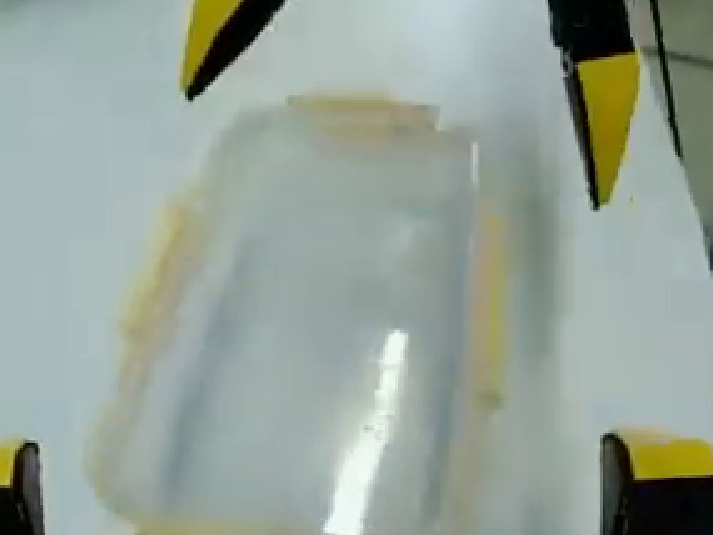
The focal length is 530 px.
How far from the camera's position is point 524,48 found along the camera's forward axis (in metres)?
0.369

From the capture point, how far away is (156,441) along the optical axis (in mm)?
206

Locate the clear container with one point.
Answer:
(316, 341)

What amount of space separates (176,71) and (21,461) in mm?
331

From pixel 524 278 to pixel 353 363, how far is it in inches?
3.68

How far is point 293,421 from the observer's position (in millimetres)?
214

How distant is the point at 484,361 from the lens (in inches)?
9.04

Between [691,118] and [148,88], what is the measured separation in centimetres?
183.3

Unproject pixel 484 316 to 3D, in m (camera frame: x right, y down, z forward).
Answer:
(0.059, 0.023, 0.242)

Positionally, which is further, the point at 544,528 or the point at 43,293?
the point at 43,293

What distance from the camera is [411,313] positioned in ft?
0.798

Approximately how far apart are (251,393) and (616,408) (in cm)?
16.1

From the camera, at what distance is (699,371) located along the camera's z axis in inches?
8.64

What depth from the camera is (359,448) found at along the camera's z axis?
208mm

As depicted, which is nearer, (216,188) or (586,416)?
(586,416)

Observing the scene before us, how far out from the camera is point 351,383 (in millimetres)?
224

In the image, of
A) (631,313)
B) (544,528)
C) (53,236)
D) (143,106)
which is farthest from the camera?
(143,106)

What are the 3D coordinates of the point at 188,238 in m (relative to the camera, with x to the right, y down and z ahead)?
(-0.087, -0.014, 0.268)
